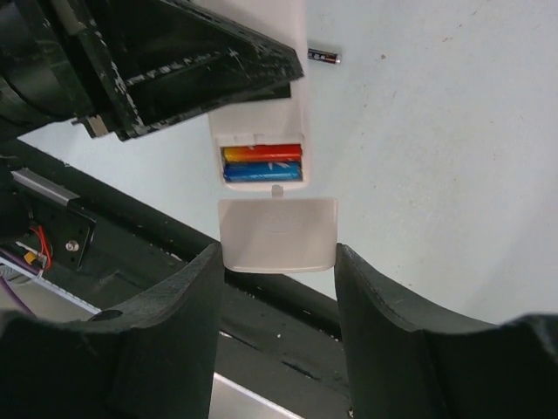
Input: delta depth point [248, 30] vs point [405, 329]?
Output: 3.6 inches
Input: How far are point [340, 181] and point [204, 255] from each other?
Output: 9.9 inches
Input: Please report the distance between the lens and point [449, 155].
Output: 13.1 inches
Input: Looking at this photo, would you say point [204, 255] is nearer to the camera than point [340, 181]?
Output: yes
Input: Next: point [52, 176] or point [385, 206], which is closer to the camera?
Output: point [385, 206]
